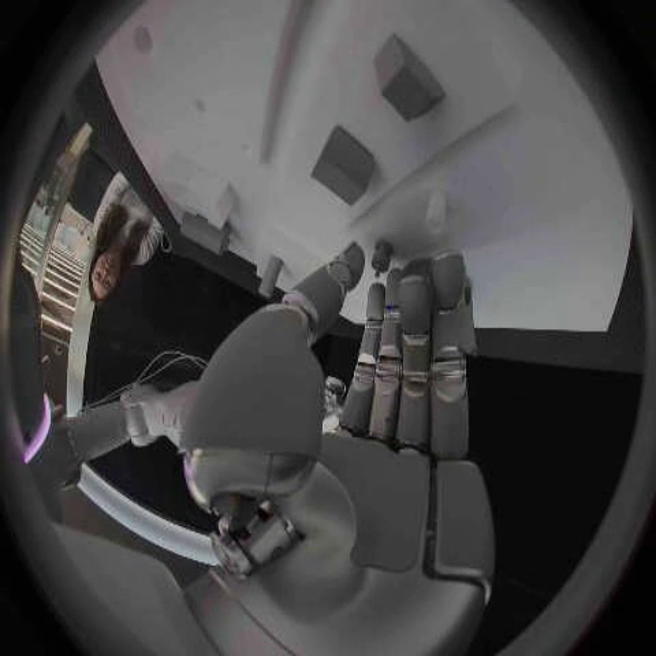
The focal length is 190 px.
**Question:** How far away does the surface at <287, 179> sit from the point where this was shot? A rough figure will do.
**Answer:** About 10 centimeters from the camera.

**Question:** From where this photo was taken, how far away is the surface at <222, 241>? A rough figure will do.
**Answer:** 19 centimeters or so.

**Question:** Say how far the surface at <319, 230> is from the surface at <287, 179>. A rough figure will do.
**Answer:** Close to 4 centimeters.

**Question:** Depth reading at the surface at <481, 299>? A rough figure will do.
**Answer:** Its depth is about 13 centimeters.

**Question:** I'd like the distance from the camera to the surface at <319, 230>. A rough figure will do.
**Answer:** The camera is 14 centimeters from the surface at <319, 230>.

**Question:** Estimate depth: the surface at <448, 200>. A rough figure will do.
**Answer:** It's roughly 7 centimeters from the lens.

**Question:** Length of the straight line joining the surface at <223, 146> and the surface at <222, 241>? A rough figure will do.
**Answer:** Close to 12 centimeters.

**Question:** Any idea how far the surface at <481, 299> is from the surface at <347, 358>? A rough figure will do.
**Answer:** Close to 110 centimeters.

